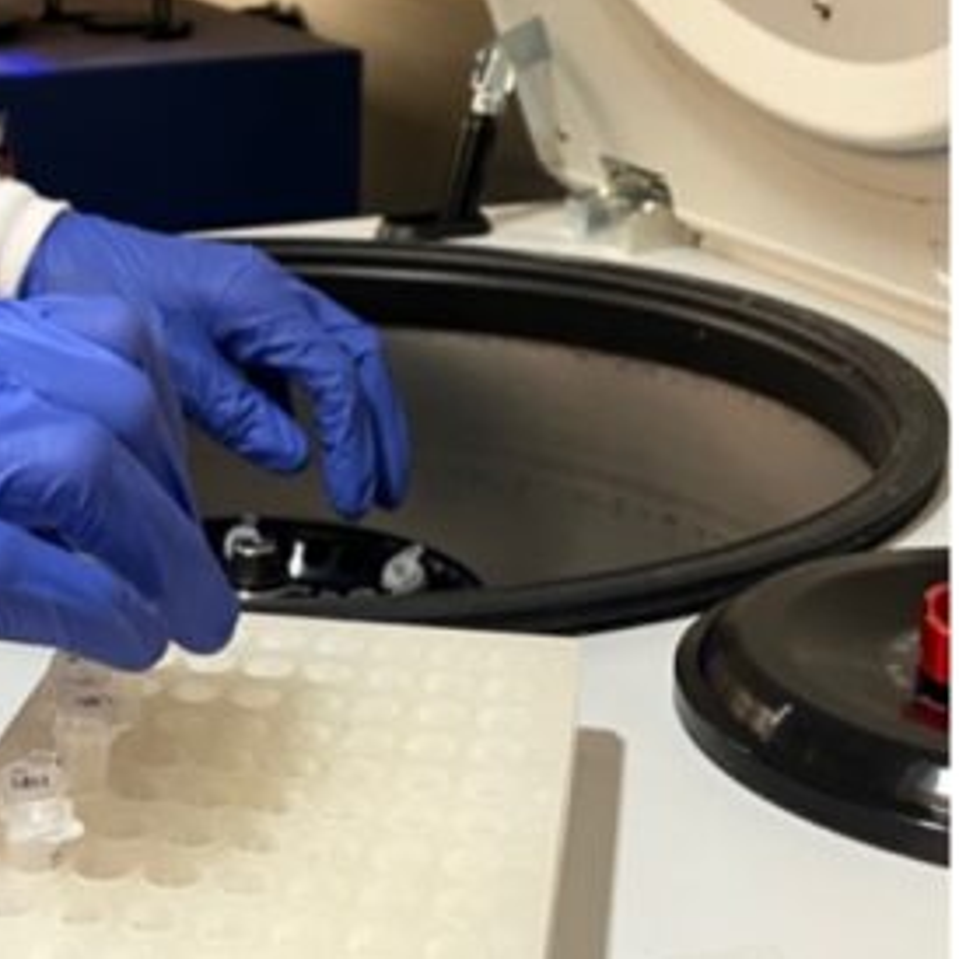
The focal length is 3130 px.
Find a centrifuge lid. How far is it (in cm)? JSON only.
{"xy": [827, 698], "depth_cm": 71.3}
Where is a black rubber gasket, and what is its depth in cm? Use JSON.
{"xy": [547, 316], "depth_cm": 102.2}
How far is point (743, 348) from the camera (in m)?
0.964
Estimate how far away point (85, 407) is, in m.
0.693
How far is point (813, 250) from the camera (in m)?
0.975
